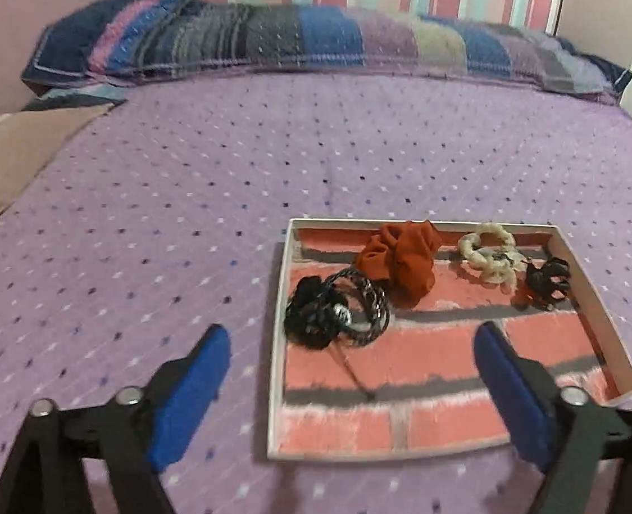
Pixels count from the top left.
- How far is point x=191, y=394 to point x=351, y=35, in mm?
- around 1000 mm
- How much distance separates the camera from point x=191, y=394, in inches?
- around 3.2 in
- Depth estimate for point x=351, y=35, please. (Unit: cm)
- around 82.6 cm
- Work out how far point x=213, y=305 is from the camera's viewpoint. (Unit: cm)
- around 32.8 cm
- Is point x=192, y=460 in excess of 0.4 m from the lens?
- no
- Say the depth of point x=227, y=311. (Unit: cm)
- around 32.5 cm
